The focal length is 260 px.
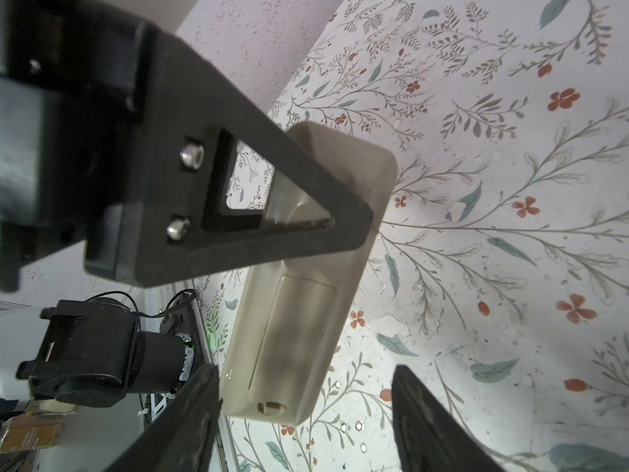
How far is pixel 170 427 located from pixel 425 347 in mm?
167

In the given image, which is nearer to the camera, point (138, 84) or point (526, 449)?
point (138, 84)

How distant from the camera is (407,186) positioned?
24.0cm

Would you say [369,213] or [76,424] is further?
[76,424]

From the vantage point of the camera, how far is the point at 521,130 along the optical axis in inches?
7.80

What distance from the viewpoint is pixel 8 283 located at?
0.058 meters

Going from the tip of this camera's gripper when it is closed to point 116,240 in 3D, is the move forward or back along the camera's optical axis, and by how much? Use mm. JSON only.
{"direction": "back", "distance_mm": 23}

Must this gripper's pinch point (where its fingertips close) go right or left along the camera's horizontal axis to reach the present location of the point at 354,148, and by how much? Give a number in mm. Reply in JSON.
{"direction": "right", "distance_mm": 19}

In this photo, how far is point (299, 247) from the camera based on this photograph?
94mm

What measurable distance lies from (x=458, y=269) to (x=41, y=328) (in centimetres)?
35.3

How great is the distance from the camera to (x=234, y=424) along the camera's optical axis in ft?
0.862

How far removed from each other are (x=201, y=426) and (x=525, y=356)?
17.0 cm

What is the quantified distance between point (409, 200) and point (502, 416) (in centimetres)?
14.9

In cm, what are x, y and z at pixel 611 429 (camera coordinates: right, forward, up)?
(13.6, 12.9, -8.3)

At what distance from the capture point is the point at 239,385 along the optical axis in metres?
0.117

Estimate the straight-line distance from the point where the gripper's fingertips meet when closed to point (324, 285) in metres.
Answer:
0.033

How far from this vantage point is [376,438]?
18.4 cm

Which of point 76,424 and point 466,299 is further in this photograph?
point 76,424

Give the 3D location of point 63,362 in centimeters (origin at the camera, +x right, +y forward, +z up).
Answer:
(-21.5, 22.0, -10.1)

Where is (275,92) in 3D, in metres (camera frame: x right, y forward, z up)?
(-0.083, 0.547, 0.284)

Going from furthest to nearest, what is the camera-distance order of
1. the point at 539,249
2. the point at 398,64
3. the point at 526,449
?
1. the point at 398,64
2. the point at 539,249
3. the point at 526,449

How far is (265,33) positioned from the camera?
48.6cm

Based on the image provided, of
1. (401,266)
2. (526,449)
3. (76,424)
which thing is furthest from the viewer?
(76,424)

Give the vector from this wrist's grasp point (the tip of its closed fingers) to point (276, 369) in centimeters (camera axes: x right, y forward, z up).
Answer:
(-1.2, 1.9, -0.6)

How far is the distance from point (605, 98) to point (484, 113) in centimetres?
6.6

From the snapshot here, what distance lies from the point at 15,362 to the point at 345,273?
286 millimetres

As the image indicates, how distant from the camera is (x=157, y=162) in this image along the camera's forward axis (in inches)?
2.68
